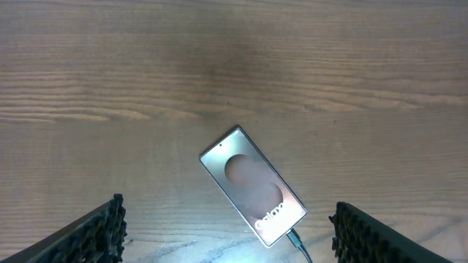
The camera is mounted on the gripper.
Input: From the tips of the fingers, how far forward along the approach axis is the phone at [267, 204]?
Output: 0.193 meters
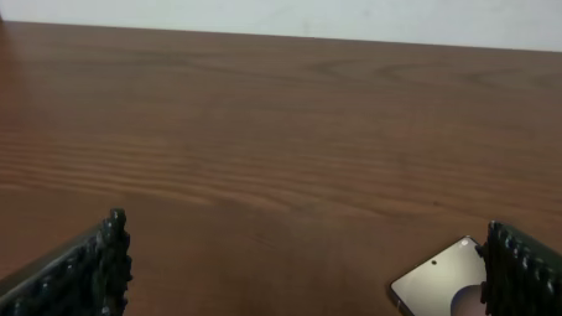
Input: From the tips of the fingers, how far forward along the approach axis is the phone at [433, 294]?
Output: 0.104 meters
